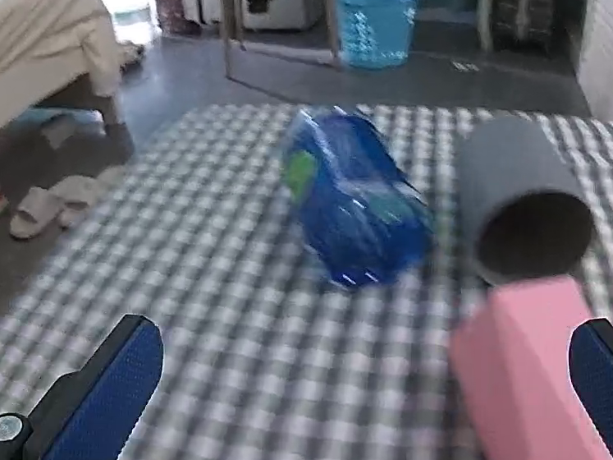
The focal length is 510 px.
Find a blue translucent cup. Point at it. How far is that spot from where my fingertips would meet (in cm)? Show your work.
Where the fingertips would meet: pixel (364, 311), depth ~ 13.1 cm
Blue translucent cup: pixel (354, 202), depth ~ 24.7 cm
Ahead = object depth - fingertip depth = 24.7 - 13.1 = 11.6 cm
Right of the fingertips ~ -0.5 cm
Down from the fingertips ~ -2.3 cm
Straight-line distance = sqrt(ahead**2 + right**2 + down**2) = sqrt(11.6**2 + (-0.5)**2 + (-2.3)**2) = 11.8 cm
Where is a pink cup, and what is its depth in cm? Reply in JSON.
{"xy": [535, 417], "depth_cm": 15.2}
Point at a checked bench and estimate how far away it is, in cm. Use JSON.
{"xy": [233, 407], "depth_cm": 20.9}
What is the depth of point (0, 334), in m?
0.230
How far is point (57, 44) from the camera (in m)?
1.281
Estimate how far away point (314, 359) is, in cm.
23.4
